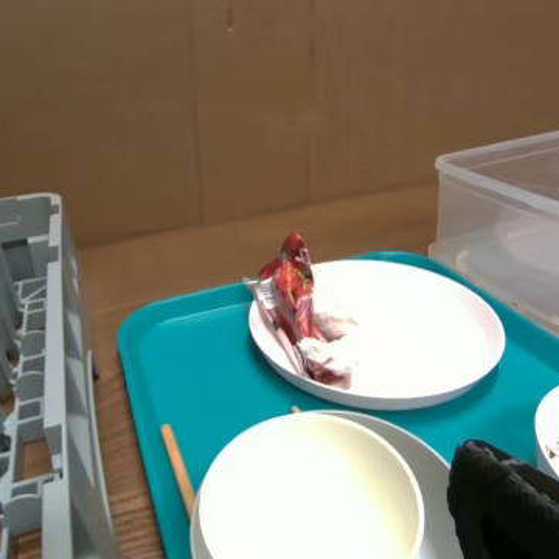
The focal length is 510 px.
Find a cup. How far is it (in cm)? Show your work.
Pixel: (311, 489)
Endpoints: (202, 486), (418, 486)
Size in pixels = 418 - 202 = 216 px
Real size ≈ 7.7 cm
Distance = focal length × real size / size in pixels = 510 × 7.7 / 216 = 18.2 cm
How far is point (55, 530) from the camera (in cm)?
16.3
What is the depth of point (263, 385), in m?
0.36
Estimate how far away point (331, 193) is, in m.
0.68
